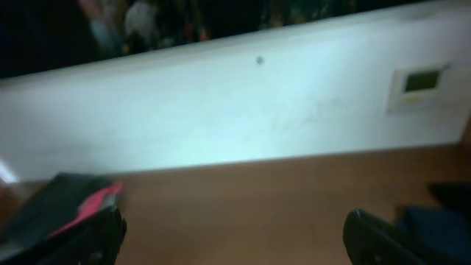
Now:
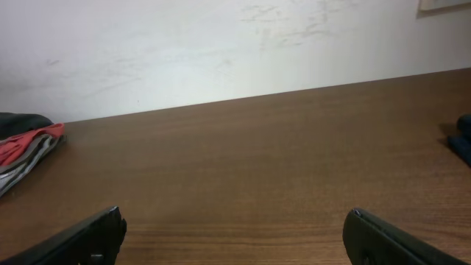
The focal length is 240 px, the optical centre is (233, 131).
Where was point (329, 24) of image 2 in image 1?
[321, 115]
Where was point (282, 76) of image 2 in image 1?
[286, 146]
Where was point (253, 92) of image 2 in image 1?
[264, 156]
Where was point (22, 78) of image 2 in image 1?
[84, 142]
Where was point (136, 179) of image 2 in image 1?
[187, 238]
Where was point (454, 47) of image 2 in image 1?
[413, 131]
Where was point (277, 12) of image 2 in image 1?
[283, 107]
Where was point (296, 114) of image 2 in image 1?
[297, 183]
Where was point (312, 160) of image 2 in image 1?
[307, 229]
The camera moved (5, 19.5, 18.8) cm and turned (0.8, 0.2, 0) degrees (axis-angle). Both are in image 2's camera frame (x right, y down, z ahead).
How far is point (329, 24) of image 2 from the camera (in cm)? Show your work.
In image 1: (321, 115)
Lens distortion: small
Without the rotation = (321, 115) rotated by (-0.8, -0.2, 0) degrees = (320, 118)
Shift in y = 118 − 24 = 94 px
Pixels from centre = 118 − 131 = -13 px
Depth = (focal length × move down − pixels from centre × move ahead) ÷ shift = (240 × 19.5 − (-13) × 18.8) ÷ 94 = (4680 − (-244.4)) ÷ 94 = 4924.4 ÷ 94 = 52.4 cm
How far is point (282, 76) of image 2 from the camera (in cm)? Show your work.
In image 1: (286, 146)
Lens distortion: small
Without the rotation = (286, 146) rotated by (-0.8, -0.2, 0) degrees = (285, 149)
Shift in y = 149 − 76 = 73 px
Pixels from centre = 149 − 131 = 18 px
Depth = (focal length × move down − pixels from centre × move ahead) ÷ shift = (240 × 19.5 − 18 × 18.8) ÷ 73 = (4680 − 338.4) ÷ 73 = 4341.6 ÷ 73 = 59.5 cm
